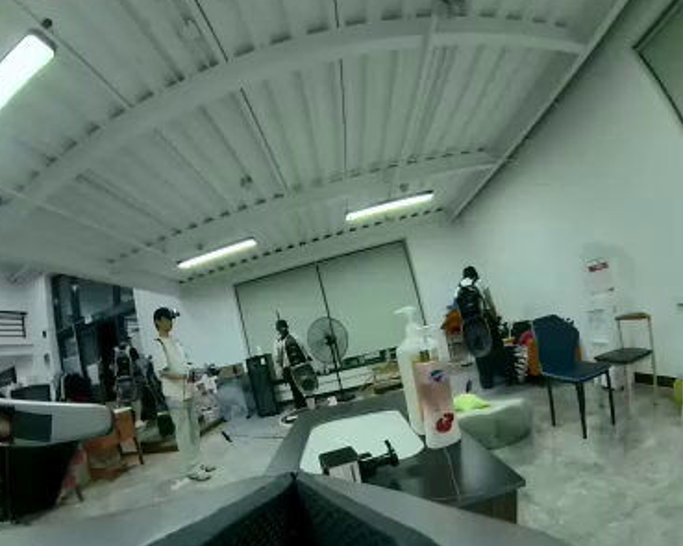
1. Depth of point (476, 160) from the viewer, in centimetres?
Maybe 365.3 cm.
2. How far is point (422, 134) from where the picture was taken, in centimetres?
Around 313.4 cm.
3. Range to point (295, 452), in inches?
I'd estimate 25.5 in.
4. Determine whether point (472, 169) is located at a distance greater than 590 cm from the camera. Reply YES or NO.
NO
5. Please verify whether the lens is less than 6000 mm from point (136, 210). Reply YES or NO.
YES
